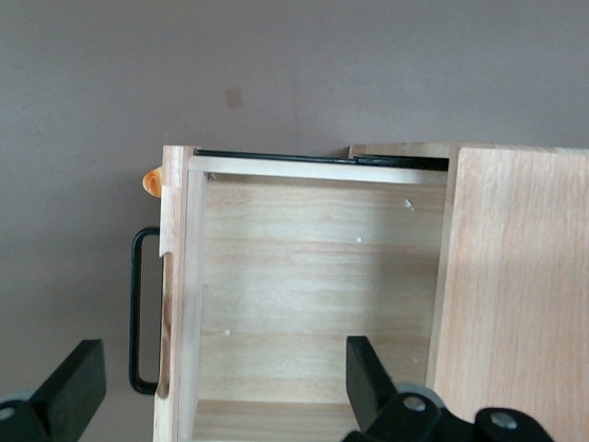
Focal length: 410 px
distance gripper fingertips→the black handle @ (145, 388)? -> Around 29.1 cm
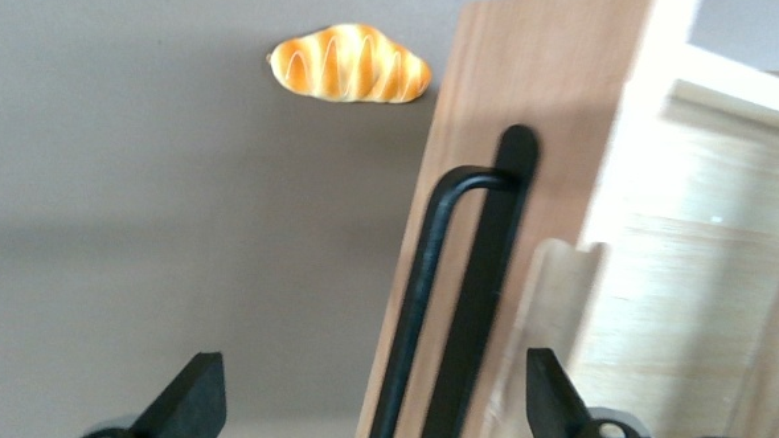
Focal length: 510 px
distance gripper fingertips→the handle @ (507, 179)? -> Around 8.2 cm
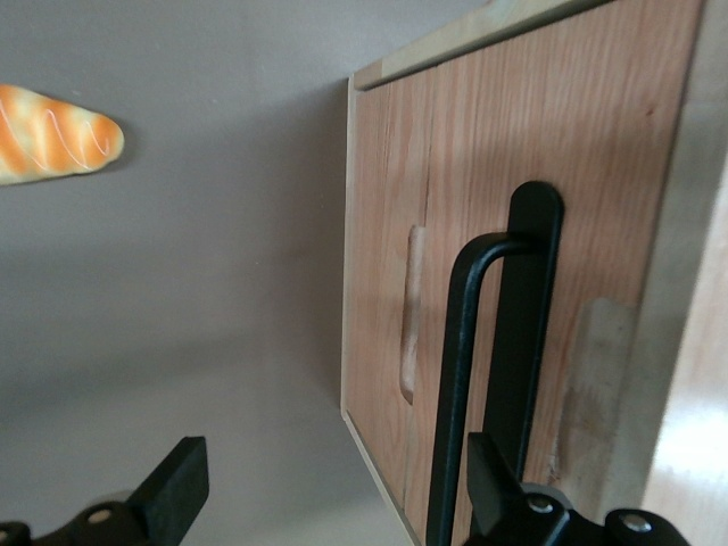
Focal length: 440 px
distance gripper fingertips→the handle @ (415, 250)? -> Around 14.6 cm
